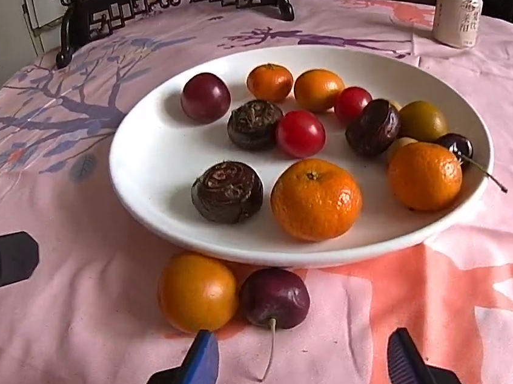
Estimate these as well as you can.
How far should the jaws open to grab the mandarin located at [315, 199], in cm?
About 4.2 cm.

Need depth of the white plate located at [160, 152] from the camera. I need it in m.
About 0.250 m.

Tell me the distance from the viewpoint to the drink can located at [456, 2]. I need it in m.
Depth: 0.391 m.

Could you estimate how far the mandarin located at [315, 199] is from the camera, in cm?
17.5 cm.

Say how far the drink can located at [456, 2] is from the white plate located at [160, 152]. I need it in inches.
Just about 16.7 in.

